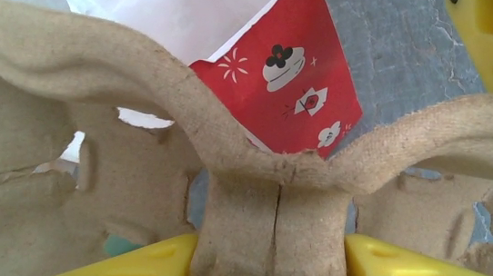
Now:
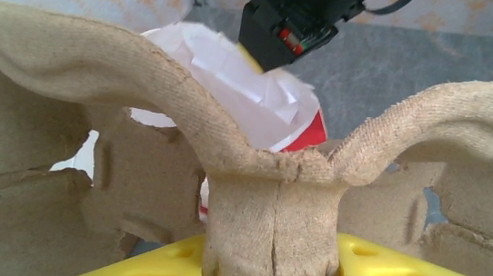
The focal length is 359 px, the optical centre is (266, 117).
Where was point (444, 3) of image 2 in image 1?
out of view
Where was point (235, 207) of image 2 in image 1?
moved
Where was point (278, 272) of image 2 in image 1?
moved
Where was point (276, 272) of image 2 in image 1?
moved
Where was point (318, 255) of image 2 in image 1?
moved
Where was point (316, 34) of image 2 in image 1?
out of view
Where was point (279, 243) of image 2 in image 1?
moved
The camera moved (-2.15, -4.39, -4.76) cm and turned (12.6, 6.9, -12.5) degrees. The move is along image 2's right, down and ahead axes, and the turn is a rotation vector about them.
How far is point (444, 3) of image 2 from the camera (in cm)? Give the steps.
In image 1: out of view, so can't triangulate
Depth ≈ 68.4 cm
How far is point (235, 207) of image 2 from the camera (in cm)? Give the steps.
In image 1: it moved, so can't triangulate
Depth ≈ 6.9 cm
